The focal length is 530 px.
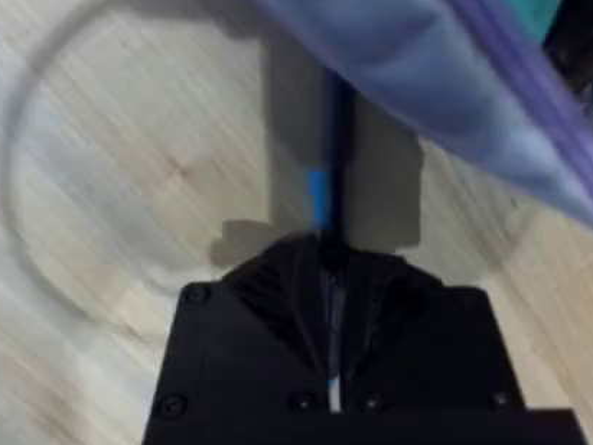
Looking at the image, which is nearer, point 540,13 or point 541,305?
point 540,13

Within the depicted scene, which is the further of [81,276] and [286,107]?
[81,276]

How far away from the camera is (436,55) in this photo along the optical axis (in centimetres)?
11.0

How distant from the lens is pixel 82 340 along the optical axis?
0.745 ft

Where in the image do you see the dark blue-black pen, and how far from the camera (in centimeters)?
[329, 152], 19.0 centimeters

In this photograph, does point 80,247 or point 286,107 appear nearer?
point 286,107

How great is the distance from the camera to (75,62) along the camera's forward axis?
0.18 m

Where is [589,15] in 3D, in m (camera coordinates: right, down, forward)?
(0.084, -0.060, 0.146)

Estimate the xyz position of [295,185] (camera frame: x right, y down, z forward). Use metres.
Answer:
(0.000, -0.014, 0.197)

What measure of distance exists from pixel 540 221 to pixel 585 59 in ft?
0.24

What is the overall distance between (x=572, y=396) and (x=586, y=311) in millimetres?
50

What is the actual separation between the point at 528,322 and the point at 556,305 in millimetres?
14

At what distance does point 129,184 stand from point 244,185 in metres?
0.04

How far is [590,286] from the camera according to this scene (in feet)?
0.71

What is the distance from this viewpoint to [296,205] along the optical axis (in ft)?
0.66

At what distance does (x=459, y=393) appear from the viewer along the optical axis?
4.61 inches

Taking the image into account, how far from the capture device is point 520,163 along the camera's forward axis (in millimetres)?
101

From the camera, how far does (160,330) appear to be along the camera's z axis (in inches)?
8.87
